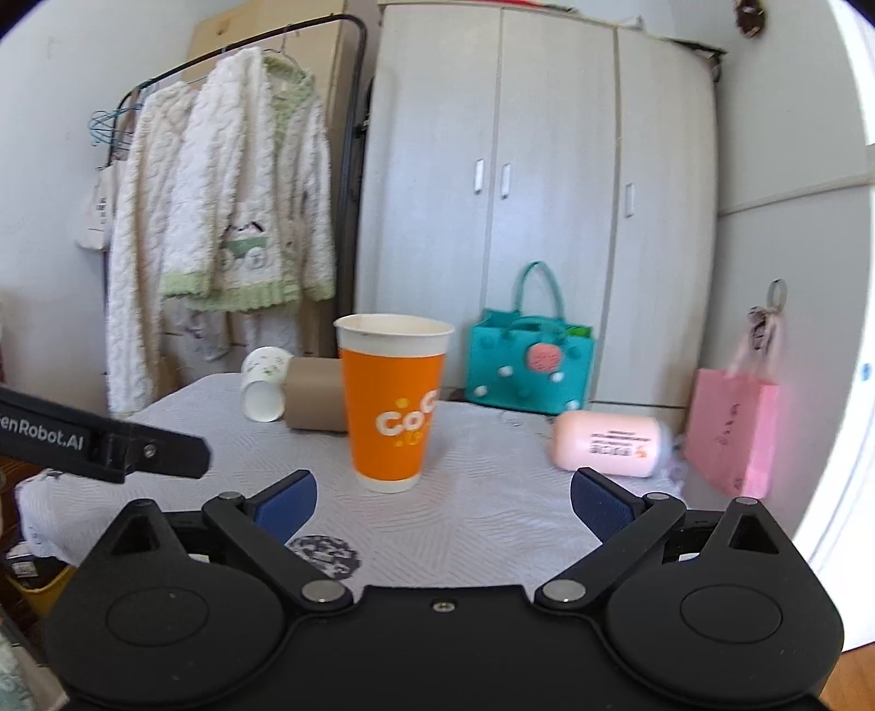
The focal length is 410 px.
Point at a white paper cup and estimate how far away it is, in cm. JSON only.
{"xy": [266, 366], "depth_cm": 42.0}
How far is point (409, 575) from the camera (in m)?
0.23
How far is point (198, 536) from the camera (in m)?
0.08
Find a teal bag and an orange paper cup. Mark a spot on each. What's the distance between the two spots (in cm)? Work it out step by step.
Teal bag: at (530, 363), depth ≈ 89.3 cm
Orange paper cup: at (390, 354), depth ≈ 27.5 cm
Difference in the image plane ≈ 23.1 cm
Depth difference = 89.3 - 27.5 = 61.8 cm
Total distance = √(difference in the image plane² + depth difference²) = √(23.1² + 61.8²) = 66.0 cm
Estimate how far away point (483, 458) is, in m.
0.39
